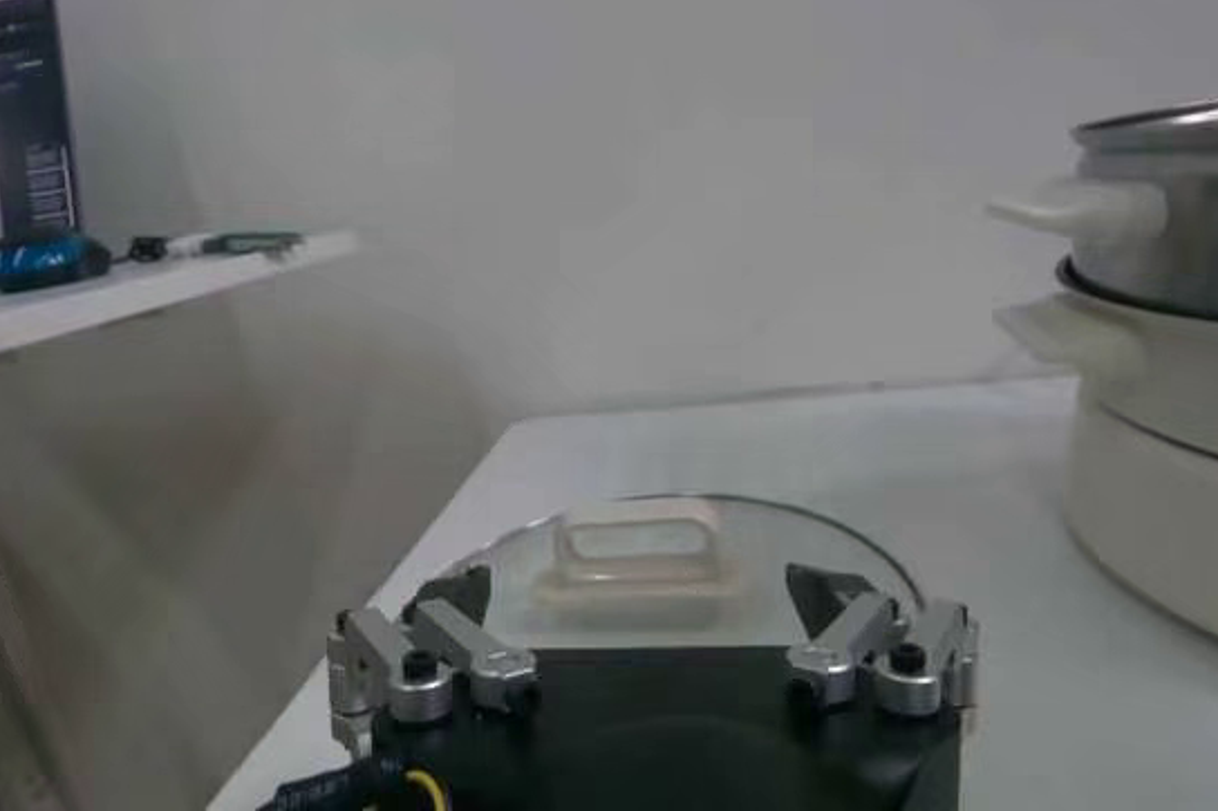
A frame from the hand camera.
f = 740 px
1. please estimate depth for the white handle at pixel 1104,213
30.2 centimetres.
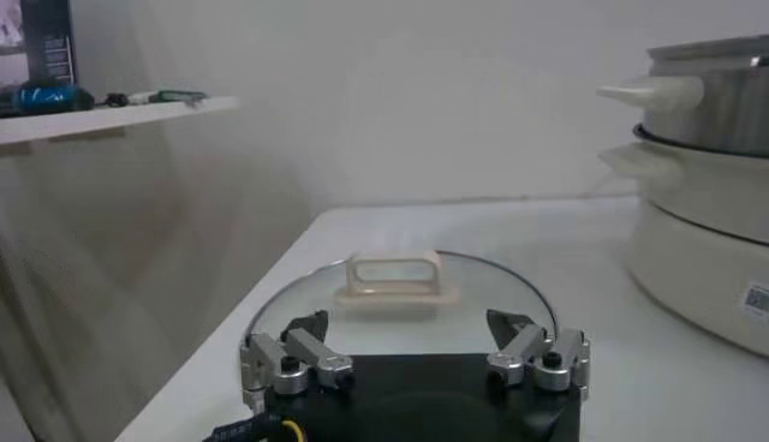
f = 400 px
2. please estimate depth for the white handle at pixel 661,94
28.8 centimetres.
